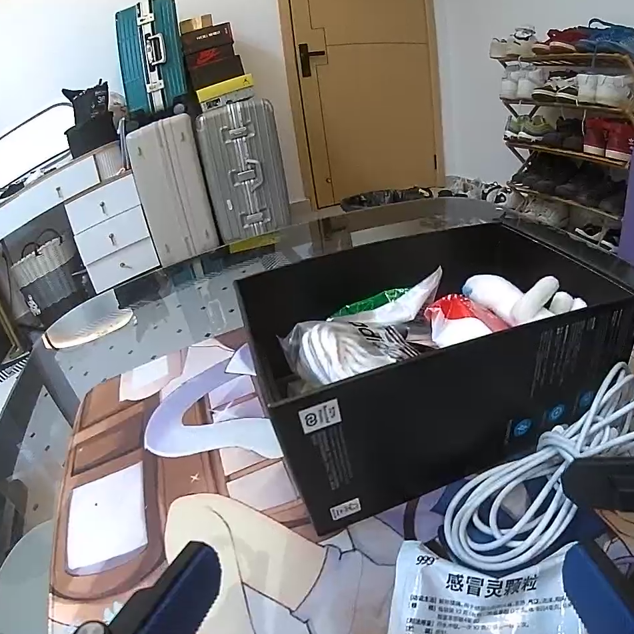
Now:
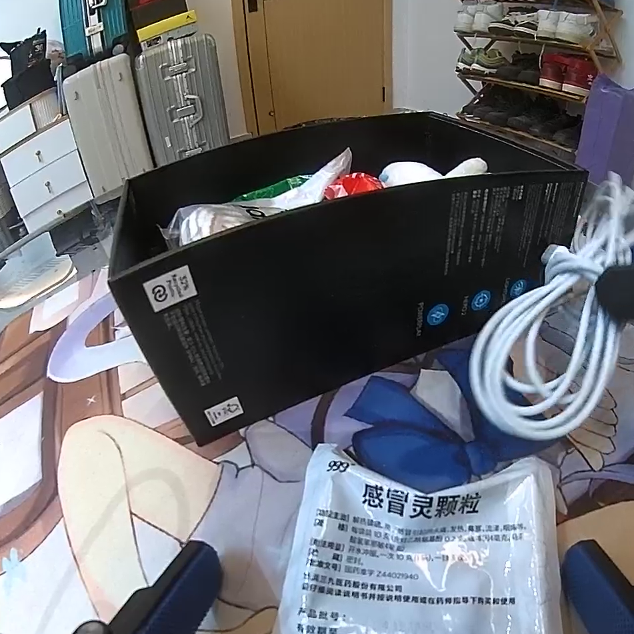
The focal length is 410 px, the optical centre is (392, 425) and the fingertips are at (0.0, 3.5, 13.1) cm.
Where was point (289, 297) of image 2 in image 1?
[411, 422]
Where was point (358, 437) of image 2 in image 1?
[442, 530]
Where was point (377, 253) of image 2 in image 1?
[480, 385]
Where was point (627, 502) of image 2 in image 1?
out of view
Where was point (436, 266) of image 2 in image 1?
[524, 390]
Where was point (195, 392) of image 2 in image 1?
[325, 493]
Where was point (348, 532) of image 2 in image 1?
[436, 611]
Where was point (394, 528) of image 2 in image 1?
[472, 605]
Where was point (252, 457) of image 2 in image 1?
[353, 543]
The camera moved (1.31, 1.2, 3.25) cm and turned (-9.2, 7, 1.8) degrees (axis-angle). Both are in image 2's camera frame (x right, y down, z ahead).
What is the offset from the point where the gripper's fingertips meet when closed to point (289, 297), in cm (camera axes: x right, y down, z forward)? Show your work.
In image 1: (411, 422)
Lens distortion: too large to triangulate
Depth by eye ≈ 11.4 cm
Right of the camera ≈ -3.0 cm
Down from the camera ≈ -3.8 cm
From the fingertips = (right, down, depth) - fingertips = (-3.0, -3.8, 11.4) - (0.0, 3.5, 13.1) = (-3.0, -7.3, -1.7) cm
Between the fingers? no
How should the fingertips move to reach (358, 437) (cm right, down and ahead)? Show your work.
In image 1: (442, 530)
Lens distortion: small
Corrected for the turn = (442, 530) rotated by (9.2, -7, -1.8) degrees = (393, 461)
Disparity in x = 393 - 358 = 35 px
Pixels from centre = 393 - 392 = 1 px
Depth = (focal length · move right - pixels from centre · move ahead) / disparity = (410 · 1.31 - 1 · 3.25) / 35 = (537.1 - 3.25) / 35 = 533.85 / 35 = 15.3 cm
Right of the camera = (x - centre x) · depth / focal length = (358 - 392) · 15.3 / 410 = -1.3 cm
Down from the camera = (y - centre y) · depth / focal length = (437 - 425) · 15.3 / 410 = 0.4 cm
From the fingertips = (right, down, depth) - fingertips = (-1.3, 0.4, 15.3) - (0.0, 3.5, 13.1) = (-1.3, -3.1, 2.2) cm
Between the fingers? no
